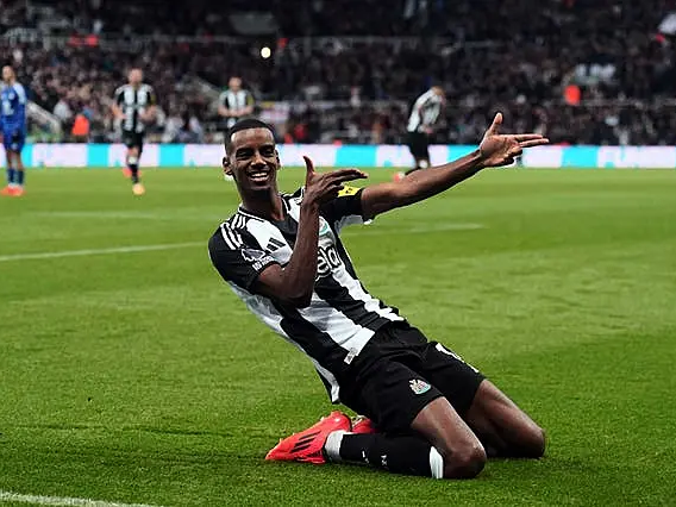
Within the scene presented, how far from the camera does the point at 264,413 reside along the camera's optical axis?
702 centimetres

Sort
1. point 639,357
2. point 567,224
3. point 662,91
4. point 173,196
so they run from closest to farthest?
point 639,357 < point 567,224 < point 173,196 < point 662,91

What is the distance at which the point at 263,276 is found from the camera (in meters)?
5.81

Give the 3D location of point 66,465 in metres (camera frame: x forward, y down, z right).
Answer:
(5.72, 0.87, -1.11)

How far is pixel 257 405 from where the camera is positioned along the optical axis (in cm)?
722

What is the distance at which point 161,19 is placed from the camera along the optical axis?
59863 mm

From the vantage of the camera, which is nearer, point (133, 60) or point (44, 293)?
point (44, 293)

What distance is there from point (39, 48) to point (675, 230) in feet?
121

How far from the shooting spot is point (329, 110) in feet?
175

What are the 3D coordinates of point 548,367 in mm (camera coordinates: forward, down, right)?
(8473, 687, 1270)

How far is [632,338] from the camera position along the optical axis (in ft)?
31.8

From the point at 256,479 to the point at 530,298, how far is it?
21.7 ft

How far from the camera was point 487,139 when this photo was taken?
19.6ft

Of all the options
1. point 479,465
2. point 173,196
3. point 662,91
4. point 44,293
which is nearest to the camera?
point 479,465

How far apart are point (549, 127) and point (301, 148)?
10691mm

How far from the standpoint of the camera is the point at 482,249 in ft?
53.1

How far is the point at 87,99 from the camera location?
49710 mm

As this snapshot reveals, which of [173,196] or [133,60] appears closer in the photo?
[173,196]

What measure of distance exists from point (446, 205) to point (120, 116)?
670 cm

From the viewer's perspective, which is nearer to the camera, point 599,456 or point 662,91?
point 599,456

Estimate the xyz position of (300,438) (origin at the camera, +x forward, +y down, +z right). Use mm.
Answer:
(5961, 787, -159)

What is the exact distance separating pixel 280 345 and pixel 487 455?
334cm

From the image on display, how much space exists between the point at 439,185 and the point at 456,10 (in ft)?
185
